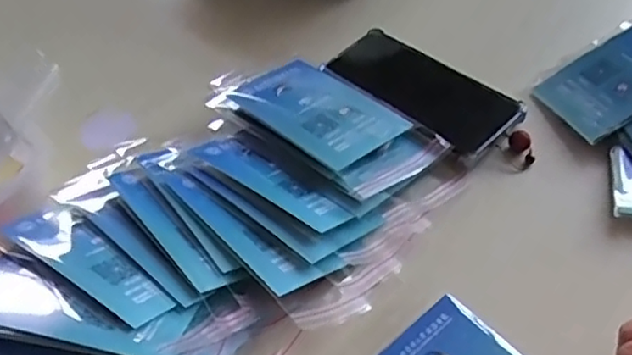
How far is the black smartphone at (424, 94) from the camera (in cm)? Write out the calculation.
Opposite edges: (340, 52), (502, 135)
Real span across the view ~ 14.8 cm
Span in the image = sqrt((502 - 340)**2 + (135 - 52)**2) = 182 px
Focal length ~ 630 px
Distance = focal length * real span / span in the image = 630 * 14.8 / 182 = 51.2 cm
